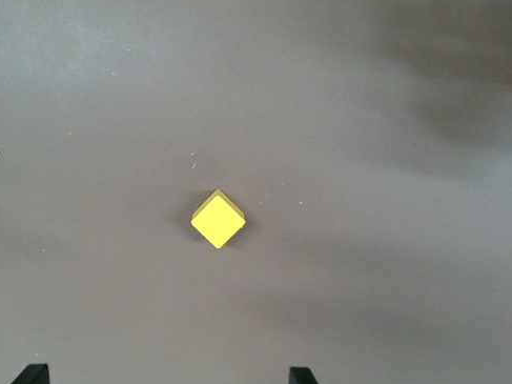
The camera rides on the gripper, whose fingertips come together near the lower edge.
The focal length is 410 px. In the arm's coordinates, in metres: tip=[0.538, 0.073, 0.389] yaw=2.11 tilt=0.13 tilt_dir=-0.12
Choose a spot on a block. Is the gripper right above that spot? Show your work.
Block: pixel (219, 219)
Where the gripper would land: (211, 215)
Error right in the picture ≈ 0.010 m
Error up in the picture ≈ -0.005 m
Picture right, in the arm's axes = (cos(yaw), sin(yaw)) = (cos(2.11), sin(2.11)) = (-0.513, 0.858)
Picture up, in the arm's axes = (-sin(yaw), cos(yaw)) = (-0.858, -0.513)
Move = error right × picture right + error up × picture up = 0.010 × (-0.513, 0.858) + (-0.005) × (-0.858, -0.513) = (-0.001, 0.011) m
Target = tip + move = (0.538, 0.073) + (-0.001, 0.011) = (0.537, 0.084) m
Distance to move = √((-0.001)² + 0.011²) = 0.011 m
Lined up (within 0.02 m)? 0.011 < 0.02, so yes
